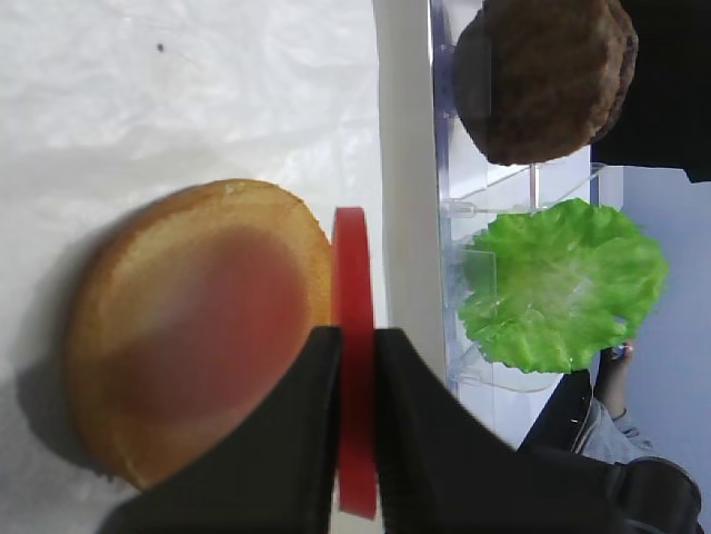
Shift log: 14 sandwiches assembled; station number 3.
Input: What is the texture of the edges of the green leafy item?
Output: Ruffled and wavy
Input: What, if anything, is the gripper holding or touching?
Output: The gripper is holding a thin, flat red item seen edge-on.
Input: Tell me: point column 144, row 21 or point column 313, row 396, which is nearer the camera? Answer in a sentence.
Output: Point column 313, row 396 is closer to the camera.
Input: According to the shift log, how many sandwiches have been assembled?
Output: 14 sandwiches
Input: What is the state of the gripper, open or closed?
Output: Closed on an object
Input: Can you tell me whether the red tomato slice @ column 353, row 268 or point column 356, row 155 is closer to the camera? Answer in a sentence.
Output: The red tomato slice @ column 353, row 268 is closest.
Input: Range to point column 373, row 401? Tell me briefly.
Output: Maybe 0.107 m.
